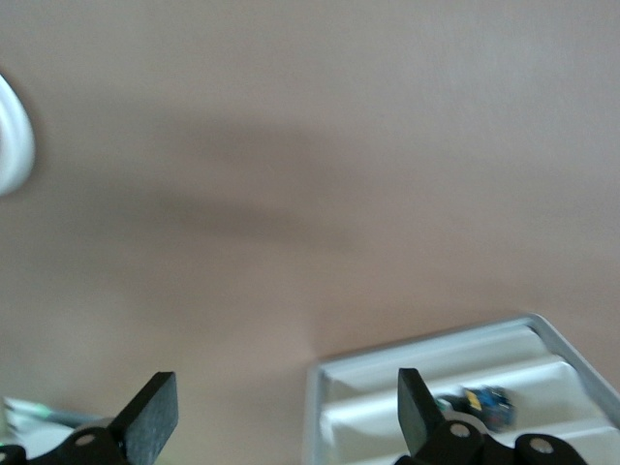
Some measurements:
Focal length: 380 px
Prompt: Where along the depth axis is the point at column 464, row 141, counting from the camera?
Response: around 0.375 m

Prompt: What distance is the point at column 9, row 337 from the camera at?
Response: around 0.514 m

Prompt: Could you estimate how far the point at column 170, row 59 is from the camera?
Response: around 0.361 m

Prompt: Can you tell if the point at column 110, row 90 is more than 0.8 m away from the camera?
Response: no

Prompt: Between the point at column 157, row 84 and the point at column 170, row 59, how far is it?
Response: around 0.029 m

